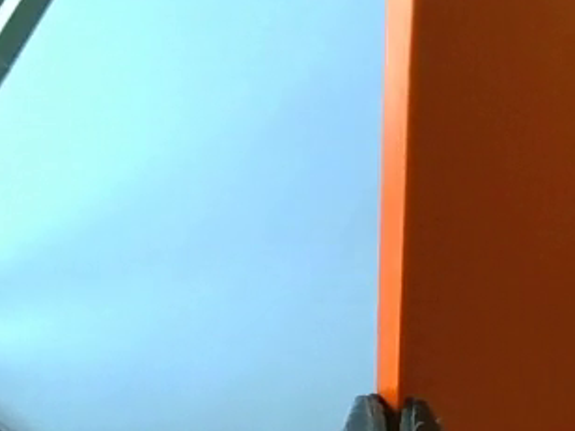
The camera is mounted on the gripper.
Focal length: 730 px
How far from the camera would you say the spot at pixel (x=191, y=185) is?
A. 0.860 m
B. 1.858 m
A.
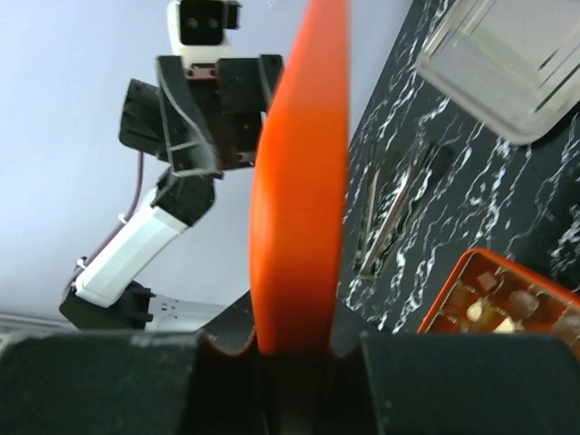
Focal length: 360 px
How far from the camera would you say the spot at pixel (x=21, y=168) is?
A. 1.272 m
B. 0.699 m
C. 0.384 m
B.
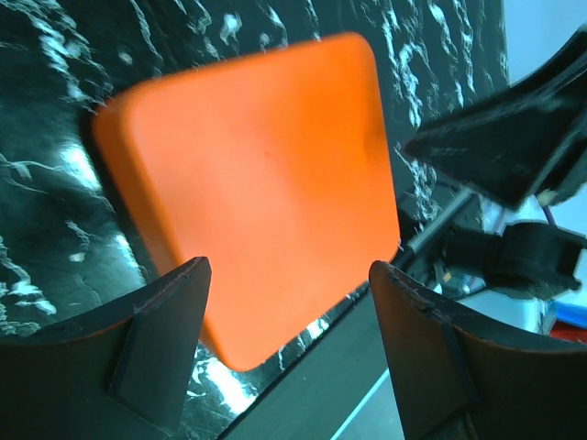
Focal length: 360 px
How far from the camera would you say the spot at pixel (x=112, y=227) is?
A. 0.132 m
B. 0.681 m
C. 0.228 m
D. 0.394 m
C.
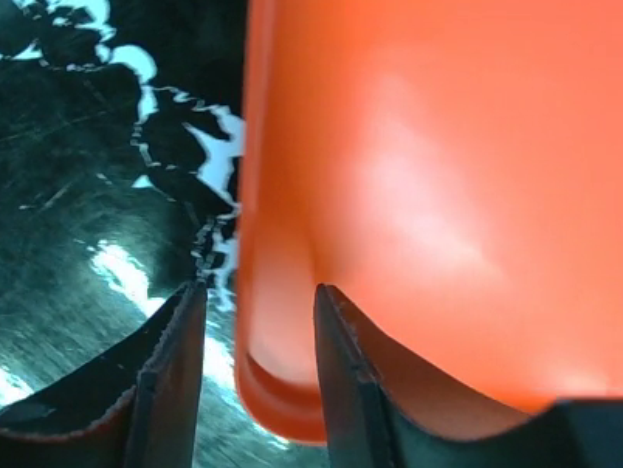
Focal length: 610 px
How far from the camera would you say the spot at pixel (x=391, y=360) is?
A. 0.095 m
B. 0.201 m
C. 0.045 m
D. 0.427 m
A.
